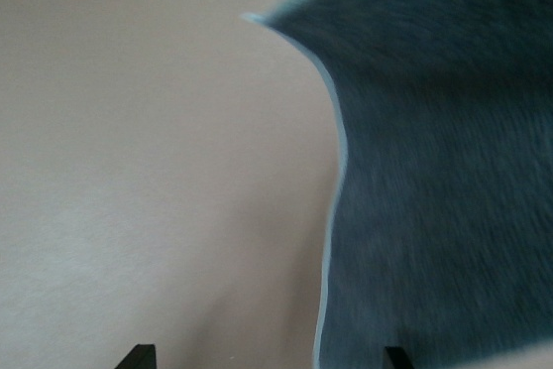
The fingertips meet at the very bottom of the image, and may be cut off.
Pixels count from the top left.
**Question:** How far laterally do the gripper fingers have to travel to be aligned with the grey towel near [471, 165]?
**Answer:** right by 9.9 cm

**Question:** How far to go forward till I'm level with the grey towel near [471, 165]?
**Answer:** 3.6 cm

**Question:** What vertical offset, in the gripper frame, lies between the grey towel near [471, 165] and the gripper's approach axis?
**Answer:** up by 8.2 cm

